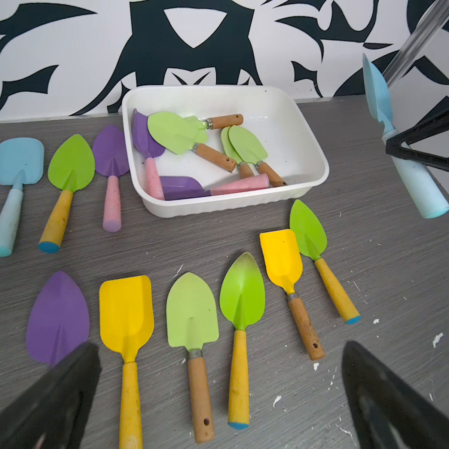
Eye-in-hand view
**Question:** Given the fingertips' 24 inches straight-line range, does the wooden handle at <310, 340> lie out of range? Return a boolean.
**Answer:** False

**Question:** is the shovel at <283, 259> left of your jaws? Return a boolean.
**Answer:** False

**Question:** Which way does the shovel at <283, 259> have to go in the picture to reach the wooden handle at <310, 340>? Up or down?
**Answer:** Down.

